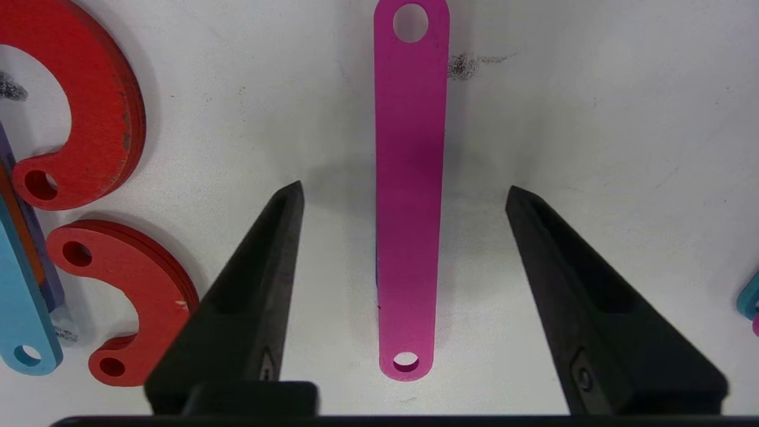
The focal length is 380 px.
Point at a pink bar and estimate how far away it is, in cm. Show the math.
Position in the image: (410, 195)
Opposite edges: (376, 190), (442, 190)
Apparent span = 442 - 376 = 66 px
Actual span: about 2.0 cm
Distance = focal length * actual span / apparent span = 380 * 2.0 / 66 = 11.5 cm
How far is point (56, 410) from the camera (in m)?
0.168
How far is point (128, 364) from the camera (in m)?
0.148
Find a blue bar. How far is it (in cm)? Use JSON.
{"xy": [21, 296], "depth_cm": 13.2}
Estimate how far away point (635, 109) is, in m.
0.118
